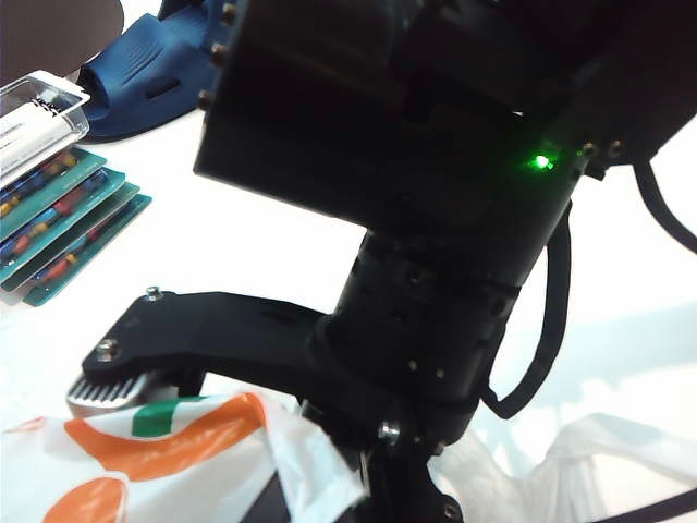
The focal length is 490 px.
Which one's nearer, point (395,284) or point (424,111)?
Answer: Point (424,111)
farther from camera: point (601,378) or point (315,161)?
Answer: Point (601,378)
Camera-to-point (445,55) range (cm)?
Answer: 11.0cm
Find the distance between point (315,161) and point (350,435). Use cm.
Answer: 8.7cm
